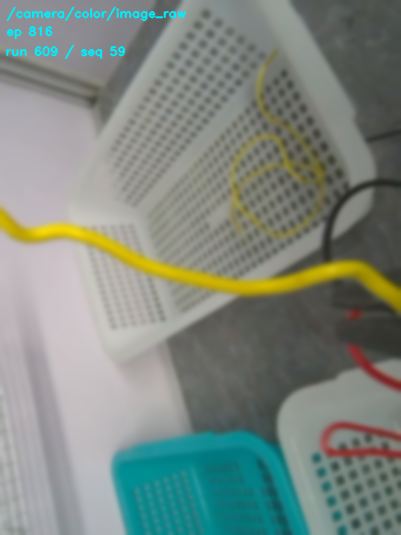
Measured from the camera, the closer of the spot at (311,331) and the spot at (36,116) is the spot at (311,331).
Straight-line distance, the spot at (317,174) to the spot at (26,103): 502 mm.
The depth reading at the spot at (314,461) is 272 mm.
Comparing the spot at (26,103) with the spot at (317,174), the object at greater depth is the spot at (26,103).
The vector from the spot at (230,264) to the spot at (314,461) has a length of 239 mm.
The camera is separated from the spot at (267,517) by 393 mm.
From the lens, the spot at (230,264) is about 449 mm away.
